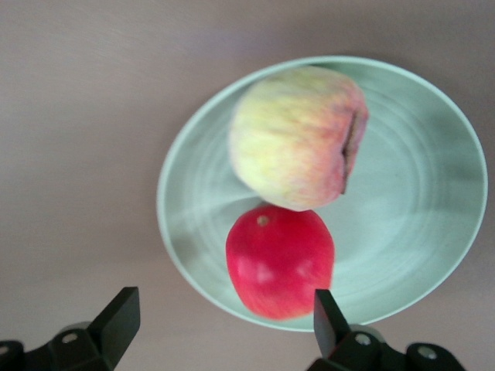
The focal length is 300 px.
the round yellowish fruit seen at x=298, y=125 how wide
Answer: About 68 mm, judging by the image.
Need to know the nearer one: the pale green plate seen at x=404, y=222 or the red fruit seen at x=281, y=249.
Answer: That's the red fruit.
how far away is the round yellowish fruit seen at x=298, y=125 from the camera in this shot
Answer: The camera is 133 mm from the round yellowish fruit seen at x=298, y=125.
